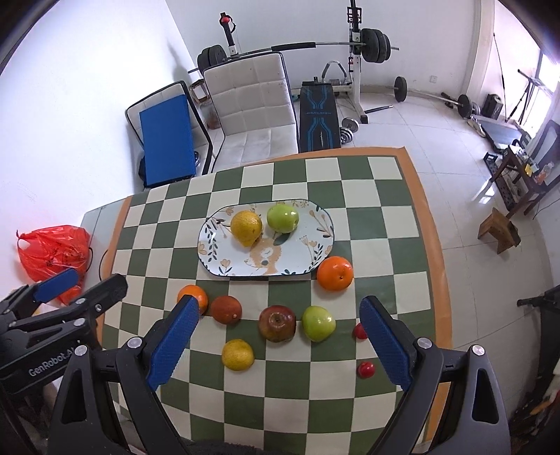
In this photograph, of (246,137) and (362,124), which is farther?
(362,124)

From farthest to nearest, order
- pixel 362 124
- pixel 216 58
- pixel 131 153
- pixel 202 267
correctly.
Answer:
1. pixel 362 124
2. pixel 216 58
3. pixel 131 153
4. pixel 202 267

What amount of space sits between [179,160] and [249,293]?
84.3cm

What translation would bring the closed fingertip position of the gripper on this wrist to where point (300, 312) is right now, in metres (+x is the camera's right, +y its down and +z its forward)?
(0.038, 0.097, 0.237)

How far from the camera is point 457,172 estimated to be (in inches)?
47.09

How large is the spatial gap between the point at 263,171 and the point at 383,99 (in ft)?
6.67

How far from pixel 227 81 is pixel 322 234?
0.91 meters

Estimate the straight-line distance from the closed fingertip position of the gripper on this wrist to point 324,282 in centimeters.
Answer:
22.7

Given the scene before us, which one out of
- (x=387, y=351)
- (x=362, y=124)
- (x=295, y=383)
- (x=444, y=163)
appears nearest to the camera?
(x=387, y=351)

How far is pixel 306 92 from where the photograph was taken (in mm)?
1525

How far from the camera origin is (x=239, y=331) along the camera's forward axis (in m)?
0.37

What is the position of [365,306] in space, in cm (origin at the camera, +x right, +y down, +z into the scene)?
(4.6, 3.6, 10.2)

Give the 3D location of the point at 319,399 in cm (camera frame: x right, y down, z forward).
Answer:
(7.1, 28.1, 29.1)

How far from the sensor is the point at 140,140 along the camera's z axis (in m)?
1.00

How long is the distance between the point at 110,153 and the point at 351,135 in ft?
5.04

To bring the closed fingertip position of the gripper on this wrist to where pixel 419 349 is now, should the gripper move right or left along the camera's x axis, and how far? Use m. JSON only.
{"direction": "right", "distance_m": 0.054}

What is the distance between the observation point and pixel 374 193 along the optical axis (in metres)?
0.44

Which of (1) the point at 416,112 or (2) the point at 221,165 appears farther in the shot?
(1) the point at 416,112

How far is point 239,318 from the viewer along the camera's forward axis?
1.187 ft

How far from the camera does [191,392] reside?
326mm

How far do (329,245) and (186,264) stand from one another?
308mm

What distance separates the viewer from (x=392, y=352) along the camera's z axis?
0.07 meters

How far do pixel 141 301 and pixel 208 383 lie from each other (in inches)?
9.95

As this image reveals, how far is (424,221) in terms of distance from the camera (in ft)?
1.27

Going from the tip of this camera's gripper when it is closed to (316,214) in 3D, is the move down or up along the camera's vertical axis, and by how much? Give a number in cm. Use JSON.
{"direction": "up", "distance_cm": 8.2}

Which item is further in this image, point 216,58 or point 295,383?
point 216,58

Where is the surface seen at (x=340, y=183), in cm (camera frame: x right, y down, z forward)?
(14.0, -12.3, 46.4)
